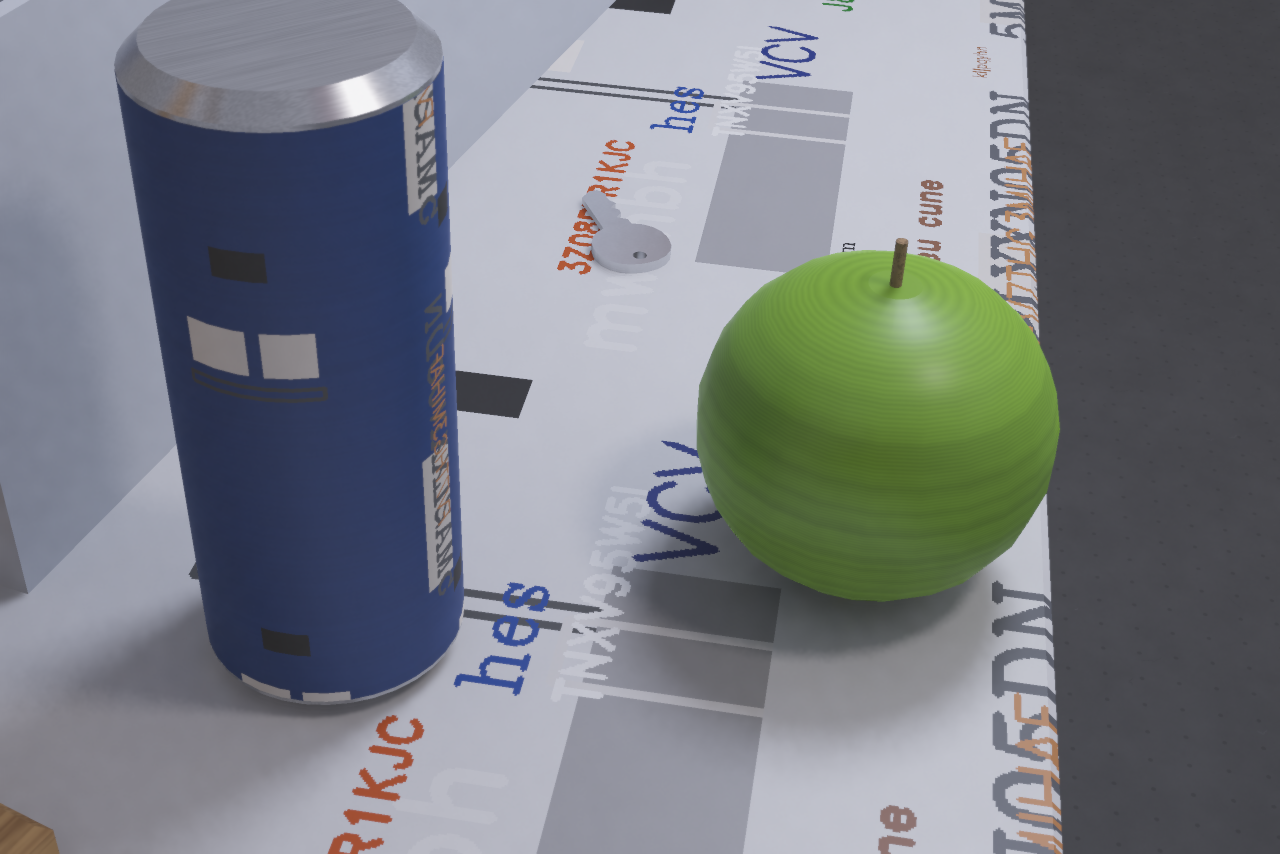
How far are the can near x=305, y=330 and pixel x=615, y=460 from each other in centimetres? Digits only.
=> 13.7
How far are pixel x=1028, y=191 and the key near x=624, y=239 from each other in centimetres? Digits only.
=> 13.2
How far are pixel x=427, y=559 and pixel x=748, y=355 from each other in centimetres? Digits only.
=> 7.6
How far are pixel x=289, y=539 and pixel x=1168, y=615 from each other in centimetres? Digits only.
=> 106.7
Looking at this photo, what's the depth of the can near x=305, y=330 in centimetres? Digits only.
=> 27.8
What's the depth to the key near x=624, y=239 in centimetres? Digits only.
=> 48.0
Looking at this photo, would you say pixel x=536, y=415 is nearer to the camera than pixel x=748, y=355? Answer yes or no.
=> no
